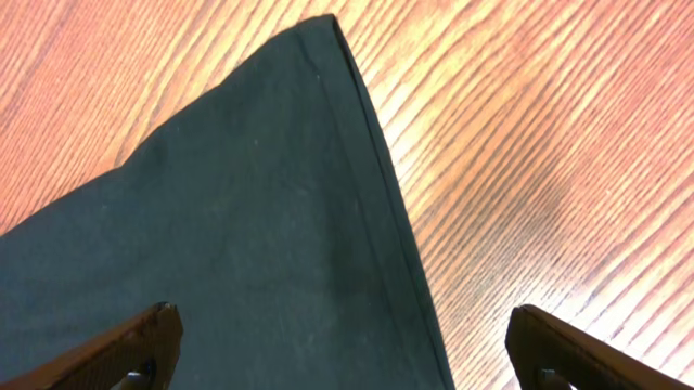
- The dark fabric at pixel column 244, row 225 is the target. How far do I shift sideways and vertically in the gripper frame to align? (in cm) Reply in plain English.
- The gripper should go 6.3 cm to the left and 3.9 cm down.
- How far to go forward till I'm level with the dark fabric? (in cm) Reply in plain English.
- About 12.1 cm, forward only.
